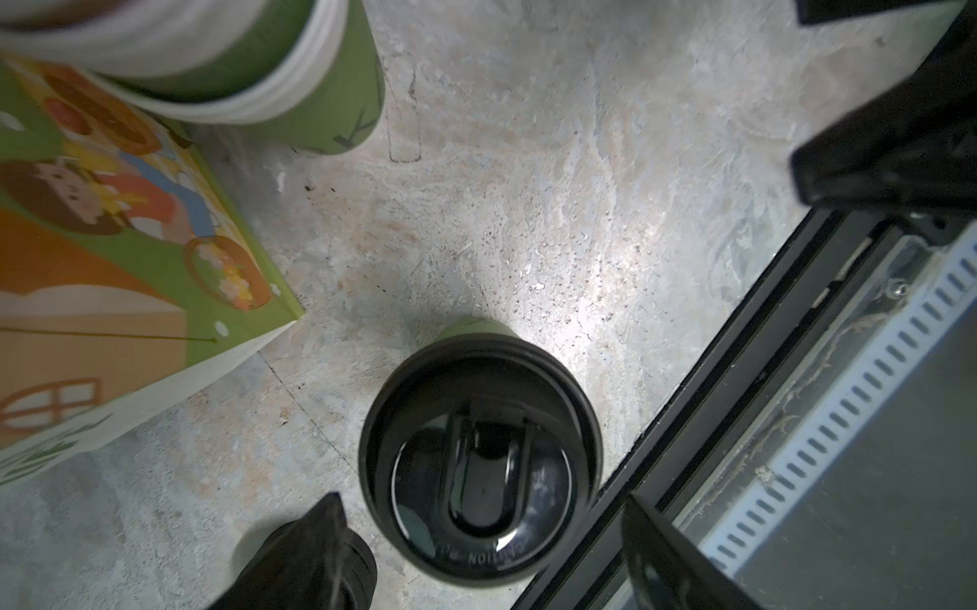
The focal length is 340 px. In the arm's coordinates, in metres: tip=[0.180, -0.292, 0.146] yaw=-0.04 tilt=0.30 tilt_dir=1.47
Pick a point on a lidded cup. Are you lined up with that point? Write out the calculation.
Lidded cup: at (481, 464)
Going straight down, the gripper lands at: (481, 486)
Offset right in the picture: about 0.000 m
Offset up in the picture: about 0.007 m
Picture right, in the arm's axes = (cos(yaw), sin(yaw)) = (cos(-0.04), sin(-0.04)) = (0.999, -0.040)
Picture up, in the arm's axes = (-sin(yaw), cos(yaw)) = (0.040, 0.999)
Move = offset right * picture right + offset up * picture up = 0.000 * (0.999, -0.040) + 0.007 * (0.040, 0.999) = (0.000, 0.007) m
New position = tip + move = (0.180, -0.292) + (0.000, 0.007) = (0.180, -0.285) m
Length of the move = sqrt(0.000^2 + 0.007^2) = 0.007 m
Lined up (within 0.02 m)? 0.007 < 0.02, so yes
